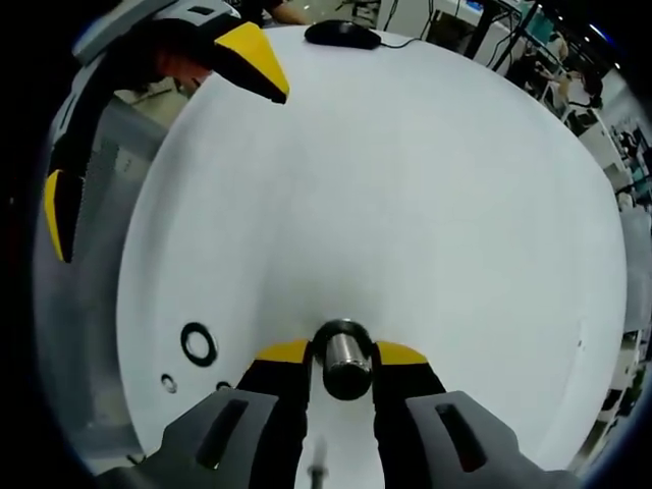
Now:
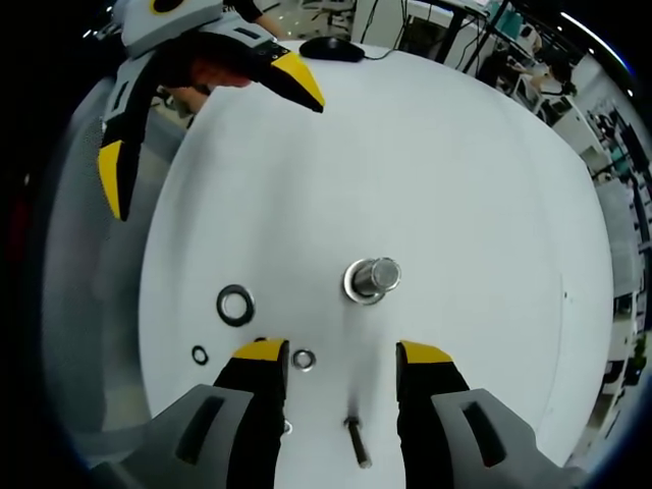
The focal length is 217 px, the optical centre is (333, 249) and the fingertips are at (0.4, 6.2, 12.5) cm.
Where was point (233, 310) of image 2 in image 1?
[196, 349]
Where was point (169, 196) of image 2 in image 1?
[145, 205]
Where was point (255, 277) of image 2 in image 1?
[223, 304]
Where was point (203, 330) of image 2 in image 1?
[171, 362]
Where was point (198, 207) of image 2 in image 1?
[167, 224]
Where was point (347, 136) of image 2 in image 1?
[348, 139]
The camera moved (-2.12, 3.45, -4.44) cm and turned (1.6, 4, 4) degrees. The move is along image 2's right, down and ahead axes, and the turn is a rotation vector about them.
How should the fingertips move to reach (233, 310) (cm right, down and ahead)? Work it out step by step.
Same point in image 1: (196, 349)
Lens distortion: too large to triangulate
Depth ~ 16.2 cm
Right of the camera ~ -8.4 cm
Down from the camera ~ 5.1 cm
From the fingertips = (right, down, depth) - fingertips = (-8.4, 5.1, 16.2) - (0.4, 6.2, 12.5) = (-8.8, -1.1, 3.7) cm
Would closing now pinch that exact spot? no
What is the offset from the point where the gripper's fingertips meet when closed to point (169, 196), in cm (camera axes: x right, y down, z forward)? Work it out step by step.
Same point in image 1: (145, 205)
Lens distortion: too large to triangulate
Depth ~ 18.3 cm
Right of the camera ~ -18.0 cm
Down from the camera ~ -5.9 cm
From the fingertips = (right, down, depth) - fingertips = (-18.0, -5.9, 18.3) - (0.4, 6.2, 12.5) = (-18.4, -12.1, 5.8) cm
Would closing now pinch that exact spot? no
